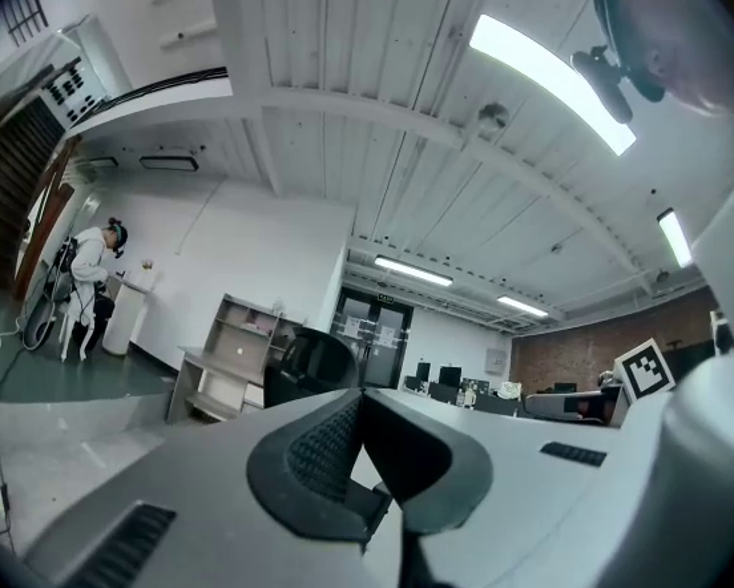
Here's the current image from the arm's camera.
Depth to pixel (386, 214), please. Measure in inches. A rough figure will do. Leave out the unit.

100

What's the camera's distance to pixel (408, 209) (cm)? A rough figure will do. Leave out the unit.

236

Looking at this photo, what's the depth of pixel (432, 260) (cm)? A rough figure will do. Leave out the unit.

328

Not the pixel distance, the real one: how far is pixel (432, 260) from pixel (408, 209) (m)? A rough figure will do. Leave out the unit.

1.19

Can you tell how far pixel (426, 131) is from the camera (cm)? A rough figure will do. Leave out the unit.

124

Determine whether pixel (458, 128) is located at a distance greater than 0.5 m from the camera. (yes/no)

yes

